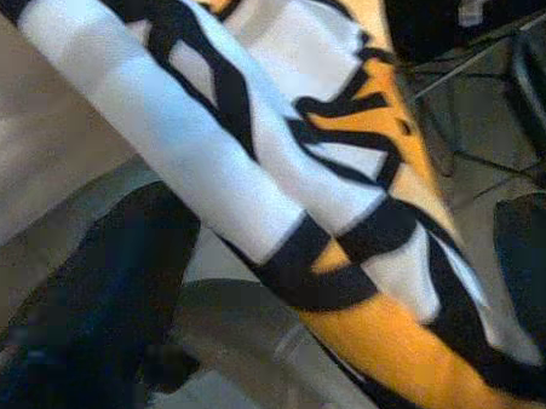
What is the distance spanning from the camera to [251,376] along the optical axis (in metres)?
0.352

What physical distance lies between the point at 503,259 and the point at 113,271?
0.206 ft

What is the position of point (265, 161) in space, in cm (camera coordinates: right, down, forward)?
(-0.1, -0.7, 8.2)

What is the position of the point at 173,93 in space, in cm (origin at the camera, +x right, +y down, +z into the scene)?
(-1.6, -1.8, 7.8)

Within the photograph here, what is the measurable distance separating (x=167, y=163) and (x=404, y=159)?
0.065 metres

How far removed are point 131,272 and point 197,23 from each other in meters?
0.047

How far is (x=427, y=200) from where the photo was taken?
10.8cm

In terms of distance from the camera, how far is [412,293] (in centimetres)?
8.4

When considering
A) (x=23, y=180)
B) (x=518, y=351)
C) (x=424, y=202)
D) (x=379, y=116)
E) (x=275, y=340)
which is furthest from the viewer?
(x=275, y=340)

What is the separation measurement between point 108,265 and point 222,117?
3.0cm

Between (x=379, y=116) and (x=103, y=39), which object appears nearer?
(x=103, y=39)

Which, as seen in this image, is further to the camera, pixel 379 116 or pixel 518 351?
pixel 379 116

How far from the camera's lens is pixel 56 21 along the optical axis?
0.256 feet

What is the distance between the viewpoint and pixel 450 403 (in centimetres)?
7.8

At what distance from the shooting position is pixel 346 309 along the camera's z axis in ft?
0.256

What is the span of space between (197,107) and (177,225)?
0.75 inches

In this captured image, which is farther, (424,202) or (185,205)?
(424,202)

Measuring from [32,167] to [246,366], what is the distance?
0.194 metres

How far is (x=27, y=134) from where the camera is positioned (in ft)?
0.779

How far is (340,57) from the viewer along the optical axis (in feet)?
0.445

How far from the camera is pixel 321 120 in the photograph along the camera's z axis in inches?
5.08

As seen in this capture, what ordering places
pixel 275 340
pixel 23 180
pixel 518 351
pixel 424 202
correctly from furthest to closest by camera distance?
pixel 275 340, pixel 23 180, pixel 424 202, pixel 518 351

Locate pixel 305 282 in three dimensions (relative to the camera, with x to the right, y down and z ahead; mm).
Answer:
(5, 12, 76)
